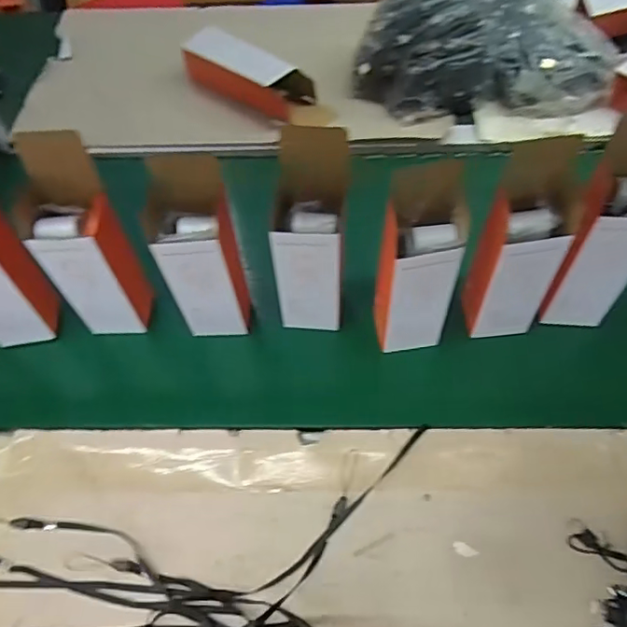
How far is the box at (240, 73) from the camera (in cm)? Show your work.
Endpoints: (183, 43), (312, 105)
Physical size: about 20.8 cm
Size in pixels = sqrt((312 - 183)^2 + (105 - 43)^2) = 143 px
Focal length: about 560 px
Distance from the camera = focal length * physical size / size in pixels = 560 * 20.8 / 143 = 81.5 cm
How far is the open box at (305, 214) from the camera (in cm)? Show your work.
Endpoints: (313, 126), (301, 329)
Physical size: about 20.4 cm
Size in pixels = sqrt((313 - 301)^2 + (329 - 126)^2) = 203 px
Distance from the camera = focal length * physical size / size in pixels = 560 * 20.4 / 203 = 56.3 cm
